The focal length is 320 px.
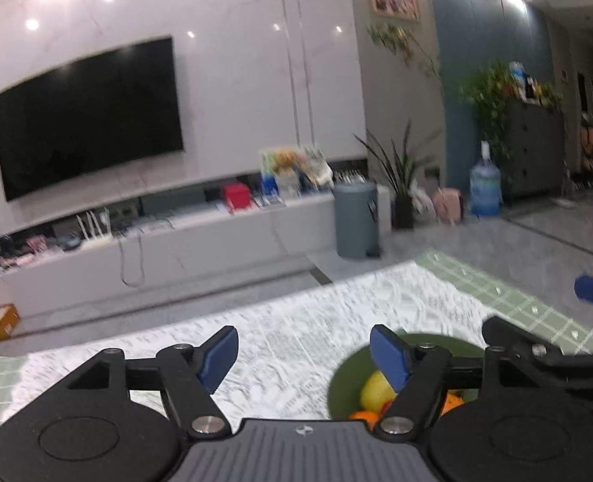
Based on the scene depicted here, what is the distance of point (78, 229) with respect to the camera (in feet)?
5.40

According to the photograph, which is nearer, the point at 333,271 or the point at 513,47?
the point at 333,271

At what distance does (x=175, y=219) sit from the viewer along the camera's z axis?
1.77 metres

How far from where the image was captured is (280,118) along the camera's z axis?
1.89m

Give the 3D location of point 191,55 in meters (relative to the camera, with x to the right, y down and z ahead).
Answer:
(-0.616, -1.089, 1.588)

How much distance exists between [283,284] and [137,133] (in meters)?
1.16

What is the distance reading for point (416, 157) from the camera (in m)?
2.26

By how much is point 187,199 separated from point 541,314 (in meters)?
1.86

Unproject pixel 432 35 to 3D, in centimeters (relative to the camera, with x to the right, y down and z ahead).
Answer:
(107.0, -166.7, 202.2)

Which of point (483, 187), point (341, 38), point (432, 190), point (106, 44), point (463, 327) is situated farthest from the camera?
point (432, 190)

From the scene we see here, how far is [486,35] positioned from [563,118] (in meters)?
1.25

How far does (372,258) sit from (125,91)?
1690 millimetres

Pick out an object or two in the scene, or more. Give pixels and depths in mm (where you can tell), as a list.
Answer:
- orange fruit (365,418)
- green bowl (345,377): 323 mm
- green checked cloth (496,286): 563 mm
- yellow-green fruit (375,392): 311 mm
- worktop (285,355): 469 mm

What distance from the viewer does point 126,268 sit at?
158.0 centimetres

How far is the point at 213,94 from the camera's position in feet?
5.61

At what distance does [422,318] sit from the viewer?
1.670ft

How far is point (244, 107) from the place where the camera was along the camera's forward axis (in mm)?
1800

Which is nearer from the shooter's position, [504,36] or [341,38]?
[341,38]
